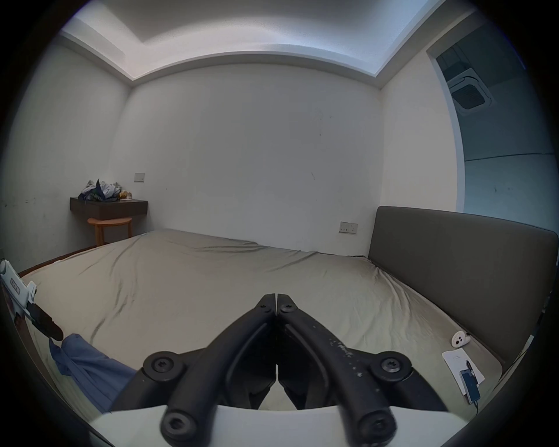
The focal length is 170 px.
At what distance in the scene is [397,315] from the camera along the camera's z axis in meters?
0.530

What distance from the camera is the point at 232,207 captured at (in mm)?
1379

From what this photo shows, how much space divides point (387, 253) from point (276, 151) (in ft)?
4.037

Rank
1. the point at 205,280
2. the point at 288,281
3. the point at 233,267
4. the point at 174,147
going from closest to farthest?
the point at 205,280, the point at 288,281, the point at 233,267, the point at 174,147

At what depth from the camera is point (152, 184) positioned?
1342 mm

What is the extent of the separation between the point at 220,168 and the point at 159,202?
0.742 metres

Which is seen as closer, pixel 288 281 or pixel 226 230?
pixel 288 281

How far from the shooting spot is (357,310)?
23.42 inches

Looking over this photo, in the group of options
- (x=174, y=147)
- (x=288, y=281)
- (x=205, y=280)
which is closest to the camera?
(x=205, y=280)

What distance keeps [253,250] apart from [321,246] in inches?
23.82

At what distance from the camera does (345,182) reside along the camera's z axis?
53.40 inches

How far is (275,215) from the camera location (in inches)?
54.76

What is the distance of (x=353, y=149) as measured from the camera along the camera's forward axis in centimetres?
131.7

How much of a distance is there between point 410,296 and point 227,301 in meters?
0.947

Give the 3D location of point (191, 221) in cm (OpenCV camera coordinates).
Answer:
(-82.1, -2.3, 139.3)

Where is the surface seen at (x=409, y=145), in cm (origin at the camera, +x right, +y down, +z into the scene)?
(102.5, -62.4, 94.6)

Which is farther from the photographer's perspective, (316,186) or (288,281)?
(316,186)

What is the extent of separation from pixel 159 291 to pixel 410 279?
1329mm

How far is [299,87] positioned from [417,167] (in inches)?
49.97

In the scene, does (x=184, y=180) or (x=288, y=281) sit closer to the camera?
(x=288, y=281)

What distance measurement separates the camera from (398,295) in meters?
0.707

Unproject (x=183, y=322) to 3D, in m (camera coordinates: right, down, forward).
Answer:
(-0.298, 0.303, 0.397)

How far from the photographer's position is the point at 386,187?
1.284m
